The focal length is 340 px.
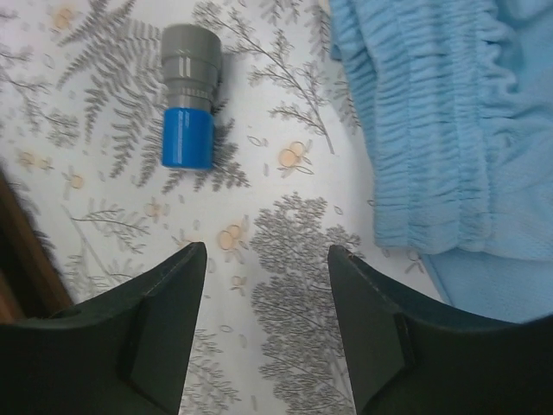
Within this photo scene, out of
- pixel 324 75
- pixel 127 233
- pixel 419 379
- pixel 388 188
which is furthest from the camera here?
pixel 127 233

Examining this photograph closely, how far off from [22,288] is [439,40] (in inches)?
9.80

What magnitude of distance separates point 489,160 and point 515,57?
5.2 centimetres

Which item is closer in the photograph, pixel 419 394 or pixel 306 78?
pixel 419 394

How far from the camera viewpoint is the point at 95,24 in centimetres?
21.6

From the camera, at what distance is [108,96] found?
21.5 cm

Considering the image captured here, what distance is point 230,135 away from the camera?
7.87 inches

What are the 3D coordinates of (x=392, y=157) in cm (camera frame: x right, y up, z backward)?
(5.3, 2.3, -14.4)

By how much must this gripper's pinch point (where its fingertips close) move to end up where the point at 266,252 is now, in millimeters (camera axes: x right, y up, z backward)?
(0, -6, -47)

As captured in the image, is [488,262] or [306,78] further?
[306,78]

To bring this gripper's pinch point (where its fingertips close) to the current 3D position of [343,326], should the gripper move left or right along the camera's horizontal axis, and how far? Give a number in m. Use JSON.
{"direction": "right", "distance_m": 0.028}

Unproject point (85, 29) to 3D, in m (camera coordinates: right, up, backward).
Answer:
(-0.119, 0.117, -0.217)

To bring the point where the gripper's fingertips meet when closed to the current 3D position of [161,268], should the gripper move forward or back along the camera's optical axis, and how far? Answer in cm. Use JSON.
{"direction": "back", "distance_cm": 3.9}

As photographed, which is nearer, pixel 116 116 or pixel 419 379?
pixel 419 379

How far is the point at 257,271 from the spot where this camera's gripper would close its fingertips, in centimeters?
5.1

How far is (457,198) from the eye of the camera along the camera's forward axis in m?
0.135

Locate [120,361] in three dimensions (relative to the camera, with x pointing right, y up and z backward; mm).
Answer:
(-29, -30, -66)

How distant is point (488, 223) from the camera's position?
13.3cm

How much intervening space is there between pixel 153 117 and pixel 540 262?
0.222m

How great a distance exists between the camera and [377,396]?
83 mm

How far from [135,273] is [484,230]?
190mm

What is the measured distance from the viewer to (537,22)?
0.149 meters

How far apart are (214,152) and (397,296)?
14.3 centimetres

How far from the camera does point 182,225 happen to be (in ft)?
0.676

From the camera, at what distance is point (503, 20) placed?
141 mm

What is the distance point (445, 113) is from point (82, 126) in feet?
0.691

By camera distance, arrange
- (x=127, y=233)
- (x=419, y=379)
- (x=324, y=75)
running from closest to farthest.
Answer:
1. (x=419, y=379)
2. (x=324, y=75)
3. (x=127, y=233)
